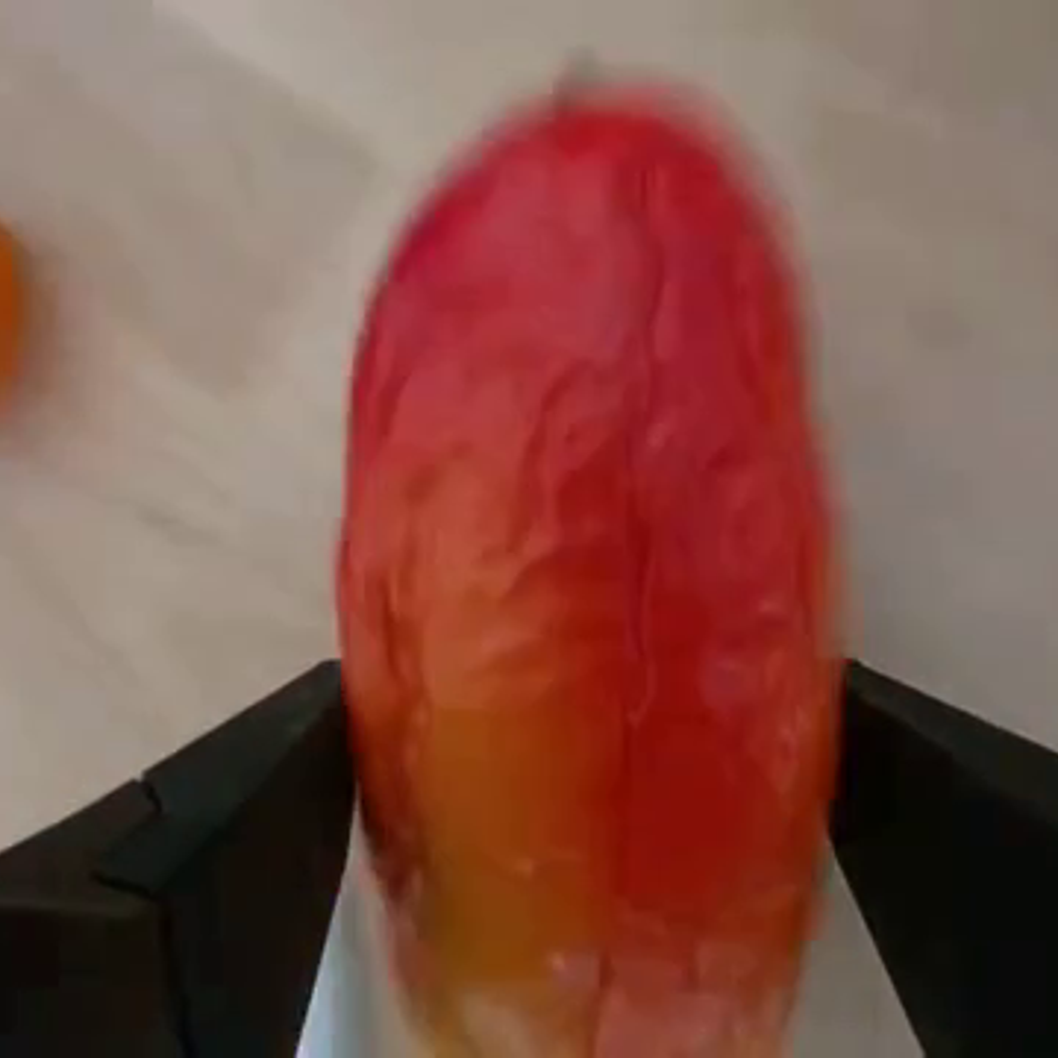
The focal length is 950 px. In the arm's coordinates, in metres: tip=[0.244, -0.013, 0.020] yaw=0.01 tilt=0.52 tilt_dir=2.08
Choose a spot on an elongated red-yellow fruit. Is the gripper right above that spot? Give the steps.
Elongated red-yellow fruit: pixel (589, 574)
Where the gripper would land: (578, 693)
Offset right in the picture ≈ 0.006 m
Offset up in the picture ≈ 0.012 m
Picture right, in the arm's axes = (cos(yaw), sin(yaw)) = (cos(0.01), sin(0.01)) = (1.000, 0.010)
Picture up, in the arm's axes = (-sin(yaw), cos(yaw)) = (-0.010, 1.000)
Move = offset right × picture right + offset up × picture up = 0.006 × (1.000, 0.010) + 0.012 × (-0.010, 1.000) = (0.006, 0.012) m
New position = tip + move = (0.244, -0.013) + (0.006, 0.012) = (0.250, -0.001) m
Distance to move = √(0.006² + 0.012²) = 0.013 m
Lined up (within 0.02 m)? 0.013 < 0.02, so yes
